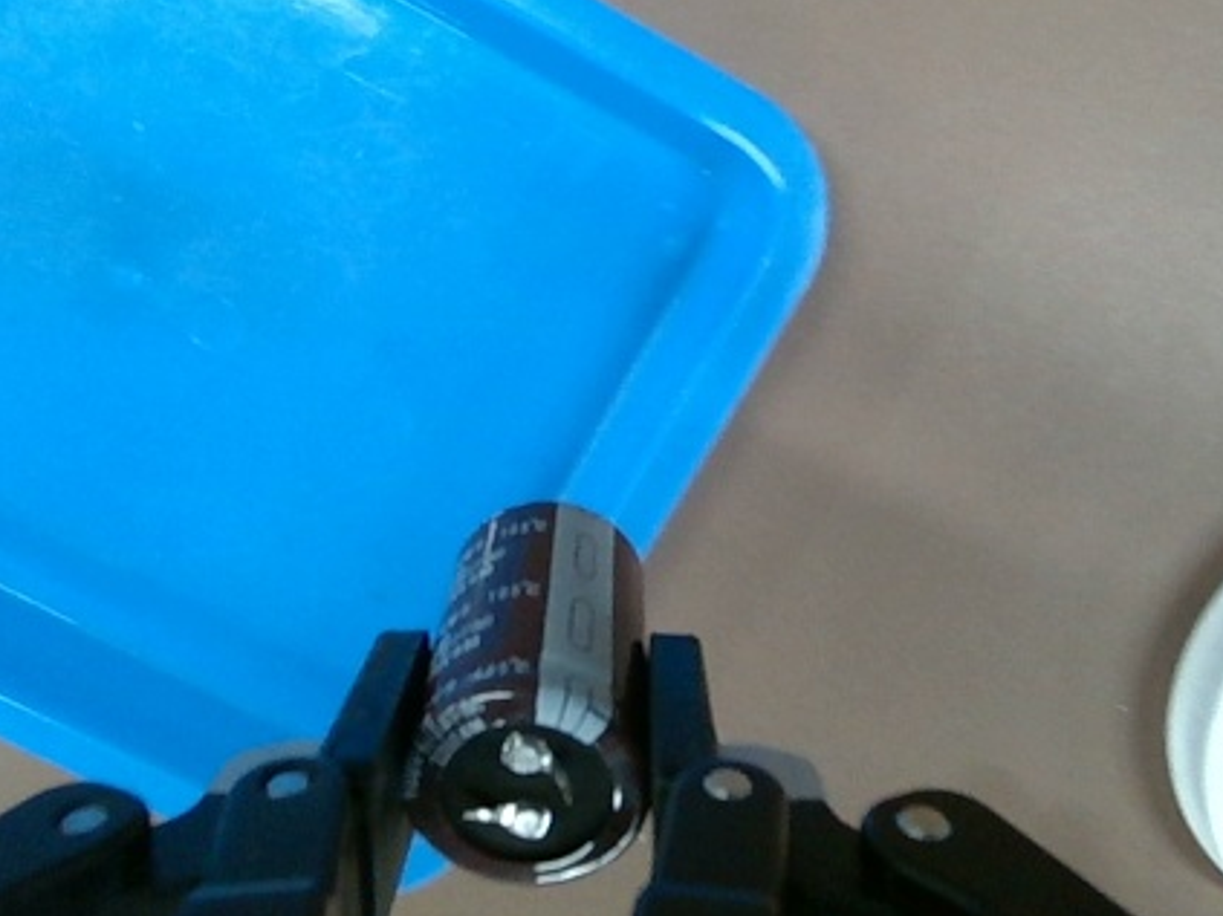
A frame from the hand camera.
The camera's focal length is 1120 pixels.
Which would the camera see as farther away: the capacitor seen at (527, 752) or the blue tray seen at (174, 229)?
blue tray

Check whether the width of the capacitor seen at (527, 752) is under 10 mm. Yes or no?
no

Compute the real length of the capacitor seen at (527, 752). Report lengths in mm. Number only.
50

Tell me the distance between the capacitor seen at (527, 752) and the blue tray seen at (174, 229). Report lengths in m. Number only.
0.237

